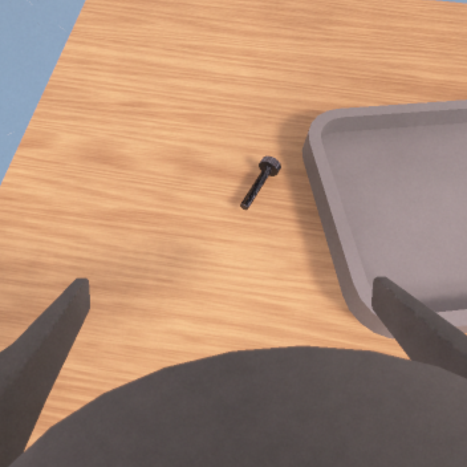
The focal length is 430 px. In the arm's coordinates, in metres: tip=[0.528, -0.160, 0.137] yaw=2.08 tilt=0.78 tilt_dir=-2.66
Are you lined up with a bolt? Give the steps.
Bolt: pixel (267, 171)
Going straight down, the gripper lands at: (219, 338)
Gap right in the picture ~ 0.028 m
Gap up in the picture ~ 0.087 m
Picture right, in the arm's axes = (cos(yaw), sin(yaw)) = (cos(2.08), sin(2.08)) = (-0.487, 0.873)
Picture up, in the arm's axes = (-sin(yaw), cos(yaw)) = (-0.873, -0.487)
Move = gap right * picture right + gap up * picture up = 0.028 * (-0.487, 0.873) + 0.087 * (-0.873, -0.487) = (-0.090, -0.018) m
Target = tip + move = (0.528, -0.160) + (-0.090, -0.018) = (0.438, -0.178) m
Length of the move = sqrt((-0.090)**2 + (-0.018)**2) = 0.092 m
Lined up (within 0.02 m)? 0.092 >= 0.02, so no
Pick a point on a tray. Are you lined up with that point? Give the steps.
Tray: pixel (447, 207)
Going straight down, the gripper lands at: (219, 338)
Gap right in the picture ~ 0.124 m
Gap up in the picture ~ 0.069 m
Picture right, in the arm's axes = (cos(yaw), sin(yaw)) = (cos(2.08), sin(2.08)) = (-0.487, 0.873)
Picture up, in the arm's axes = (-sin(yaw), cos(yaw)) = (-0.873, -0.487)
Move = gap right * picture right + gap up * picture up = 0.124 * (-0.487, 0.873) + 0.069 * (-0.873, -0.487) = (-0.121, 0.075) m
Target = tip + move = (0.528, -0.160) + (-0.121, 0.075) = (0.407, -0.085) m
Length of the move = sqrt((-0.121)**2 + 0.075**2) = 0.142 m
Lined up (within 0.02 m)? 0.142 >= 0.02, so no
